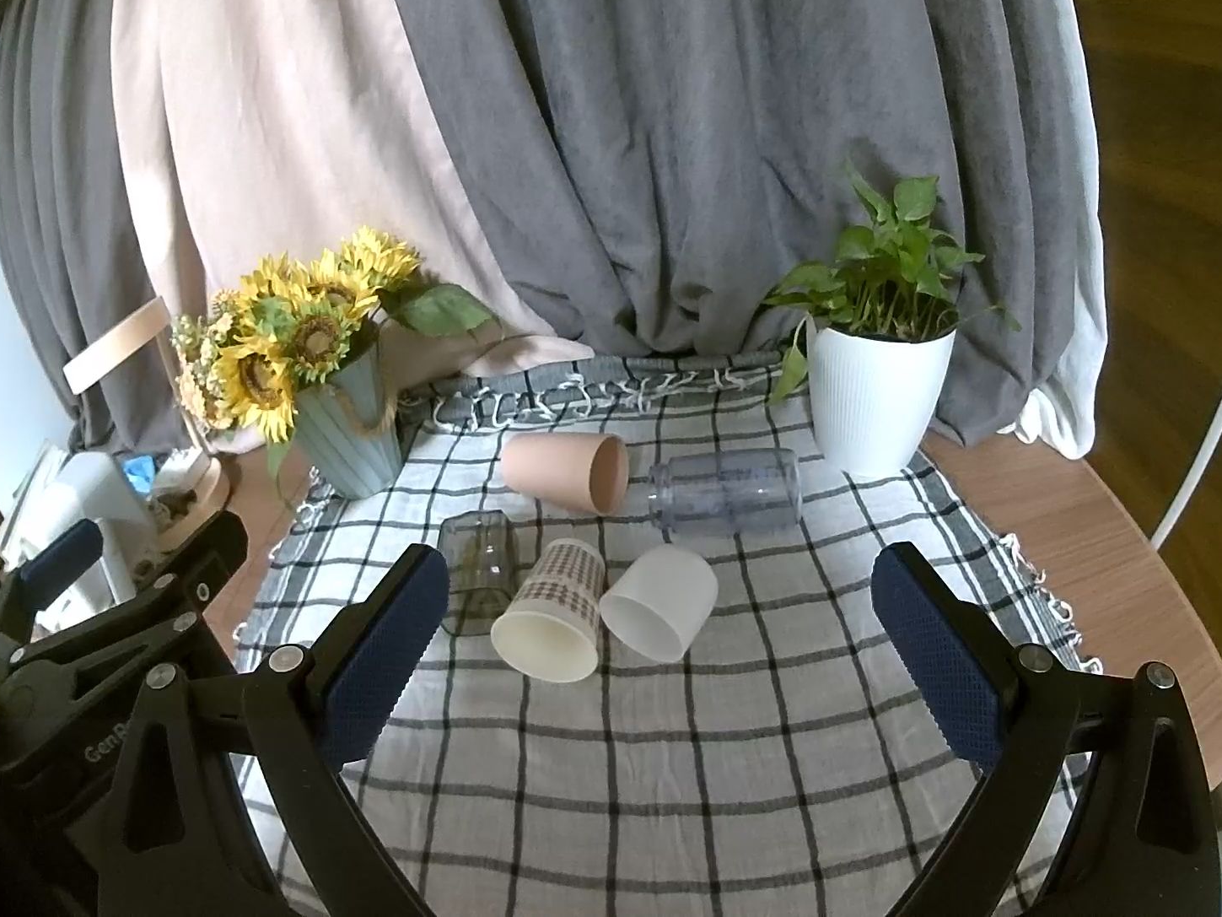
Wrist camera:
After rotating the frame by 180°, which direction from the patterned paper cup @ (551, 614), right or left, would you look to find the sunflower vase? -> right
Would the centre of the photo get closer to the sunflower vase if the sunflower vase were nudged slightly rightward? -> yes
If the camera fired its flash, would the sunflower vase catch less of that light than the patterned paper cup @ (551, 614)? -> yes
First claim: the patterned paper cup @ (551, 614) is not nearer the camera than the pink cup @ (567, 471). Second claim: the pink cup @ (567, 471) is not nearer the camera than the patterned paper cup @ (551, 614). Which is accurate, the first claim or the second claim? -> the second claim
